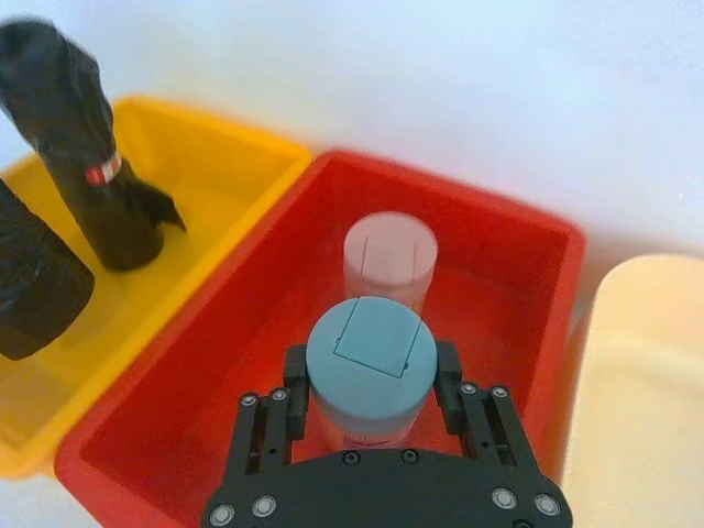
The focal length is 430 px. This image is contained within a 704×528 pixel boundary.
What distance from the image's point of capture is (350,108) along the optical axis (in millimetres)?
291

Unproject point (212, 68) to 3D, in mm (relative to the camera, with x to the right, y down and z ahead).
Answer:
(-105, -146, 320)

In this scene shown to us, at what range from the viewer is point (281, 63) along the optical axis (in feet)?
0.95

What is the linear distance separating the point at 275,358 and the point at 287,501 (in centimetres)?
19.0

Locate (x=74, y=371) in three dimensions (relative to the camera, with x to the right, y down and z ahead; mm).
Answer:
(-175, 67, 268)

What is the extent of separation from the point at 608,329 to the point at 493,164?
13.1 cm

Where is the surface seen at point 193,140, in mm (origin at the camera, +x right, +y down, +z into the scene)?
(-128, -99, 343)

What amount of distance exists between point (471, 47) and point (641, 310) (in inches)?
7.35

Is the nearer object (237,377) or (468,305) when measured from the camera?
(237,377)

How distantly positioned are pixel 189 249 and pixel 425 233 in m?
0.19

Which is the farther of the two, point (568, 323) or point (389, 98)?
point (389, 98)

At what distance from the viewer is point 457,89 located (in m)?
0.25

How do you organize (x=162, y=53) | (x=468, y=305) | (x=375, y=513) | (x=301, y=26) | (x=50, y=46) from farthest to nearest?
(x=162, y=53)
(x=468, y=305)
(x=301, y=26)
(x=50, y=46)
(x=375, y=513)

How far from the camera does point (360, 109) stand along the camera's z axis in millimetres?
288

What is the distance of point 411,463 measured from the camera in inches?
4.02

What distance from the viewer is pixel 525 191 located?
0.27m

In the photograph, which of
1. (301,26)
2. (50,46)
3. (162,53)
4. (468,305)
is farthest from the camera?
(162,53)

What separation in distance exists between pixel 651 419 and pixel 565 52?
0.22m

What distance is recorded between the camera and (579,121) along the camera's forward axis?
230 mm

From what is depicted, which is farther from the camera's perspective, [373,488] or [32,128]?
[32,128]

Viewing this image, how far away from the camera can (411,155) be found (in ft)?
0.97

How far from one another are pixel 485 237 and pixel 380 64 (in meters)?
0.13

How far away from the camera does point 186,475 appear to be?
0.23m
